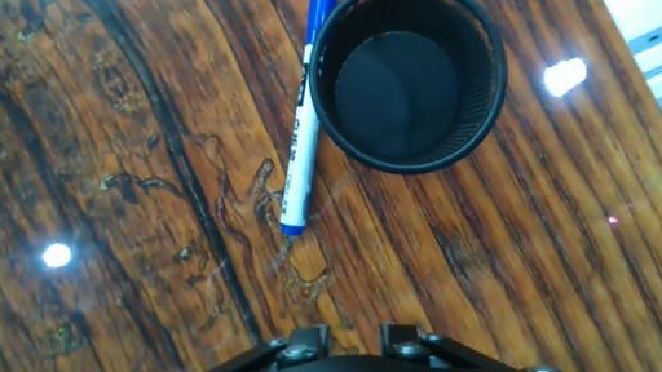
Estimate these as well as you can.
Quick one: the black pen holder near (489, 76) nearer the lens than pixel (459, 195)?
Options: No | Yes
Yes
Looking at this photo, what's the depth of pixel (322, 100)?
Options: 56.1 cm | 13.5 cm | 27.5 cm | 6.6 cm
27.5 cm
Estimate the distance from the camera to pixel (291, 172).
Options: 18.6 cm | 5.2 cm | 35.0 cm | 9.9 cm
35.0 cm
What's the range from the camera to pixel (625, 283)?
Options: 19.8 cm | 11.1 cm | 35.4 cm
35.4 cm
